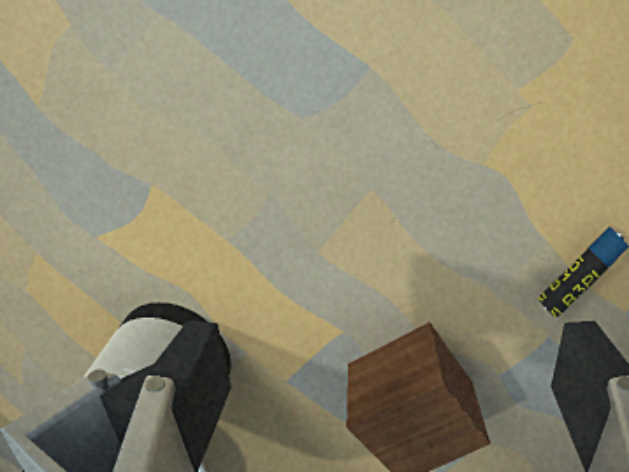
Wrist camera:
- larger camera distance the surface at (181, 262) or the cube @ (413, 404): surface at (181, 262)
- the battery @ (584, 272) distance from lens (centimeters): 21
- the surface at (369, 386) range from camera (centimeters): 22
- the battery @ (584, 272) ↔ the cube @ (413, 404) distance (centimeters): 10
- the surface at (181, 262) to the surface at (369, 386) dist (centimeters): 11
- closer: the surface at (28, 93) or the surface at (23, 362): surface at (28, 93)
